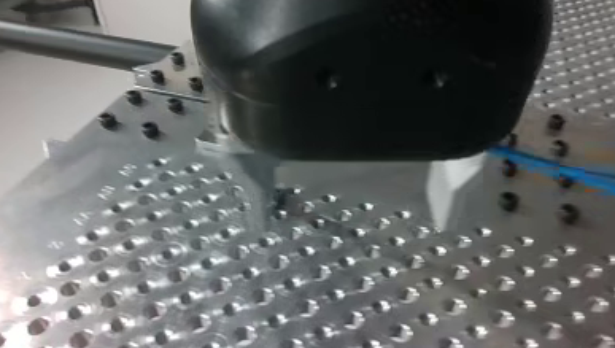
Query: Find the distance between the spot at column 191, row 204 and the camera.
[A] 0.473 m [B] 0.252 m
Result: B
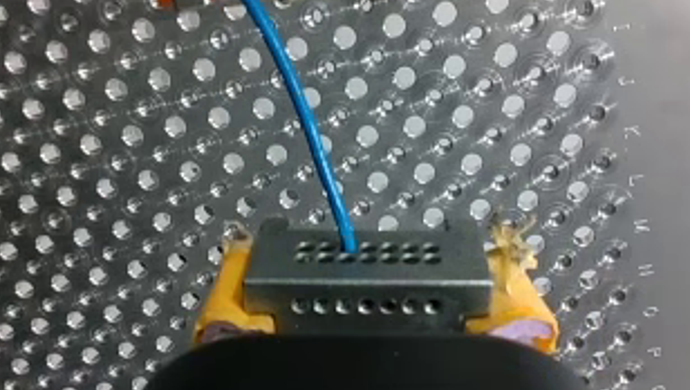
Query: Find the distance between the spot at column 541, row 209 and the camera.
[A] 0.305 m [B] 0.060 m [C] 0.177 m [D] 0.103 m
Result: A
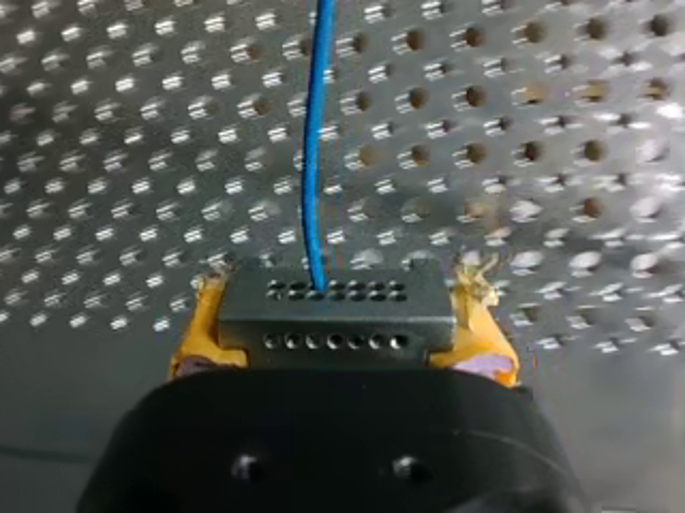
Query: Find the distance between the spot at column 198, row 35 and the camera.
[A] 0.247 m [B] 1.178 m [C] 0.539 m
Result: A
